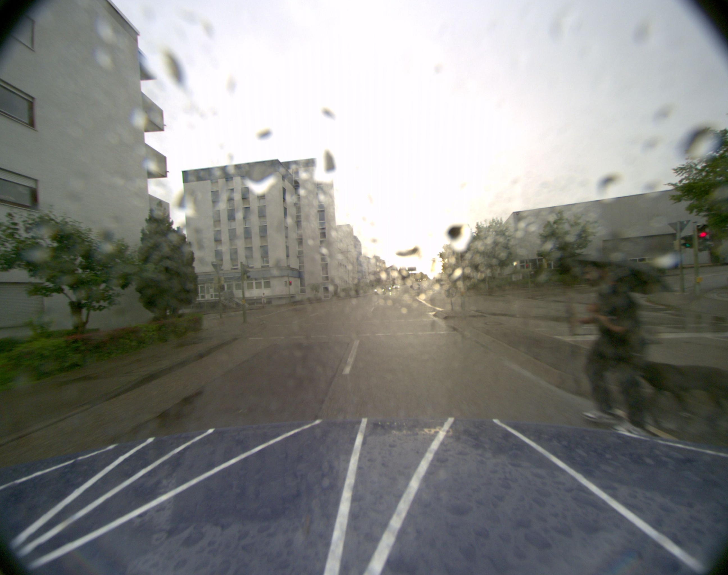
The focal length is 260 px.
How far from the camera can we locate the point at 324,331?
10088 millimetres

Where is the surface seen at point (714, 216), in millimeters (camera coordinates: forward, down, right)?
(14165, -4114, 19355)

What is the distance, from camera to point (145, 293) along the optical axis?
31.9 ft

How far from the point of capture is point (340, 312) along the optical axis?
1705 centimetres

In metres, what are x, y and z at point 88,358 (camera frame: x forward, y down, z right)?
(5.85, 1.55, -6.33)

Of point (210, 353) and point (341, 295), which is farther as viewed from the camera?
point (341, 295)

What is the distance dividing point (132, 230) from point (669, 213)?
2315 inches

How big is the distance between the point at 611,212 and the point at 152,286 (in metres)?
53.7

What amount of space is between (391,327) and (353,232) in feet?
201

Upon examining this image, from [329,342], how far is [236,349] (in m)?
2.76

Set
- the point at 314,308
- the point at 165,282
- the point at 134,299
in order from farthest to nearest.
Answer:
the point at 314,308
the point at 134,299
the point at 165,282

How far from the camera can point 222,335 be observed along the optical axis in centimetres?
1006

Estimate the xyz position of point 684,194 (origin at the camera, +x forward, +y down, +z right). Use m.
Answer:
(15.09, -5.62, 18.85)

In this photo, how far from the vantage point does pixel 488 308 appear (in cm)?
1573

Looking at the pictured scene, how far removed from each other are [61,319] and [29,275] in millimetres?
3135

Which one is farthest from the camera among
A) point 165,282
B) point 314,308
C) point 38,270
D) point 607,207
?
point 607,207

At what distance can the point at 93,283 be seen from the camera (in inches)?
289

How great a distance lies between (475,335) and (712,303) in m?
12.9

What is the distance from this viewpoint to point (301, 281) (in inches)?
1621

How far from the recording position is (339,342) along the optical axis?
308 inches

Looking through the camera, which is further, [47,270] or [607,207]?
[607,207]

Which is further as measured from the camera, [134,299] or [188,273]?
[134,299]

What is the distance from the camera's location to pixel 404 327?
34.4 ft
